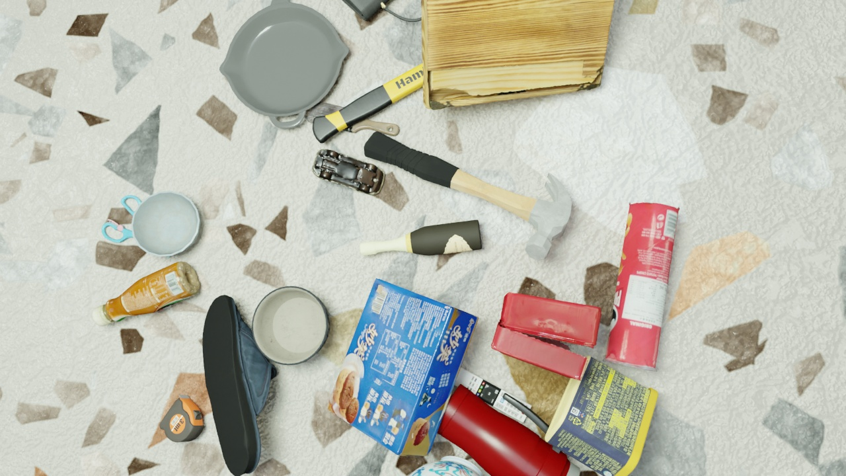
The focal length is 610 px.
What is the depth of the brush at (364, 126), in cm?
97.3
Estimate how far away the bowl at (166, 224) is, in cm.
97.1
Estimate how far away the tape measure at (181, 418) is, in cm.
93.5
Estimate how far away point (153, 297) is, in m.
0.925
